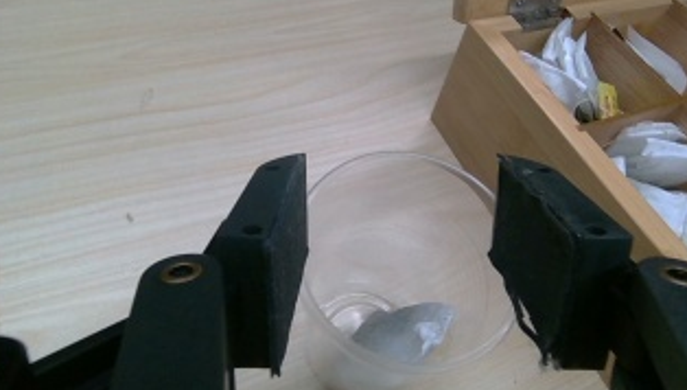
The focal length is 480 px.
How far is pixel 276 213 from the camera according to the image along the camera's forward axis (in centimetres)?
8.3

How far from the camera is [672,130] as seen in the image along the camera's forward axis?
0.729ft

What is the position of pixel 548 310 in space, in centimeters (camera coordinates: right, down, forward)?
(3.6, 2.0, 8.2)

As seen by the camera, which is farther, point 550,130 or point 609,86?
point 609,86

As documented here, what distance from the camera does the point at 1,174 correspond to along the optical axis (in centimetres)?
24.5

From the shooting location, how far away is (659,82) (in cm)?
23.3

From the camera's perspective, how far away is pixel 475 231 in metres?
0.163

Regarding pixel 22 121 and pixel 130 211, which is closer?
pixel 130 211

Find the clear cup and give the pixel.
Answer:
(397, 270)

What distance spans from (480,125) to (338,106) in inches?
3.57

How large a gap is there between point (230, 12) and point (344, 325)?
0.238 metres

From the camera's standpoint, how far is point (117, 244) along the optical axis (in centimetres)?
23.1

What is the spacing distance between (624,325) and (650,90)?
21.8 cm

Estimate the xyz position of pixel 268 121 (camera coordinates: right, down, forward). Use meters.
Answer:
(-0.045, -0.044, 0.284)

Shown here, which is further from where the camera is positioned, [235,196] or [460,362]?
[235,196]

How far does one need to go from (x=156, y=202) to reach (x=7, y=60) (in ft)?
0.469

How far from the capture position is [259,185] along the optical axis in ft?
0.304

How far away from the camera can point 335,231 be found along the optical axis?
0.602ft
